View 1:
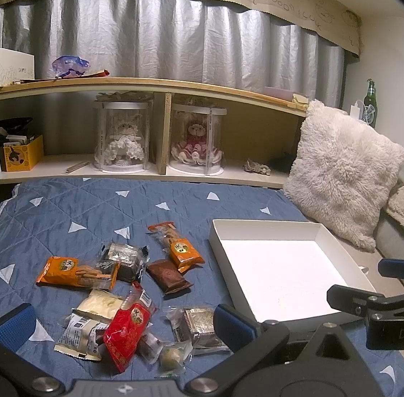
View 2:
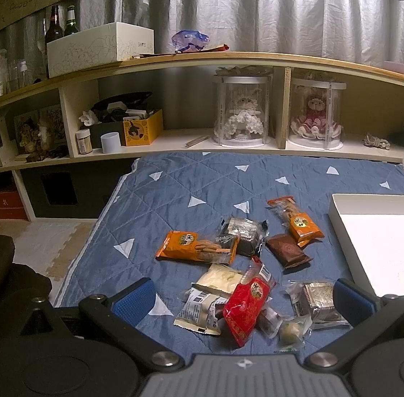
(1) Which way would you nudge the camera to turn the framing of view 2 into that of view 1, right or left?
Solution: Right.
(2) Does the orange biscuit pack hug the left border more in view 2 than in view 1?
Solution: No.
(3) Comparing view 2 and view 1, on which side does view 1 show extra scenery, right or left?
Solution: Right.
